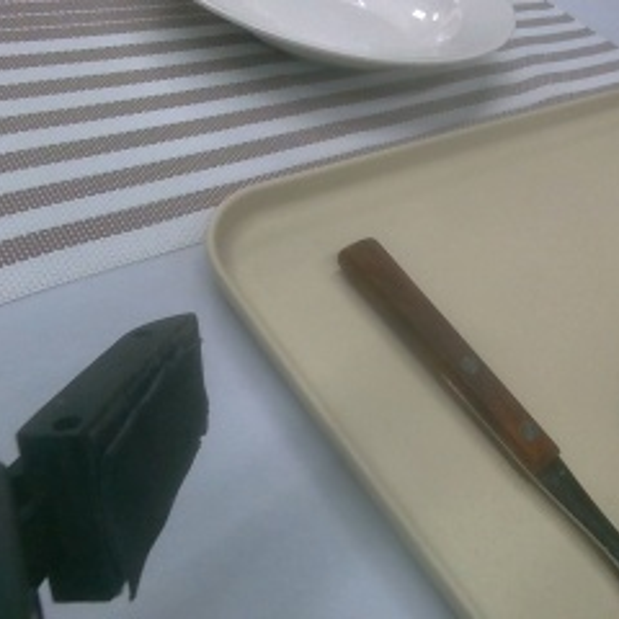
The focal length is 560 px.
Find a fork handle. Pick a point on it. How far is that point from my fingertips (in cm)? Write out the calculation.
Where the fingertips would meet: at (409, 346), depth ≈ 11.4 cm
Fork handle: at (447, 359), depth ≈ 18.6 cm
Forward = object depth - fingertip depth = 18.6 - 11.4 = 7.2 cm
Right of the fingertips ≈ 1.9 cm
Down from the fingertips ≈ 0.9 cm
Total distance = √(forward² + right² + down²) = √(7.2² + 1.9² + 0.9²) = 7.5 cm
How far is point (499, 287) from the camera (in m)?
0.22
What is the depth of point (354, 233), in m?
0.22
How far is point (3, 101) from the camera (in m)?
0.23
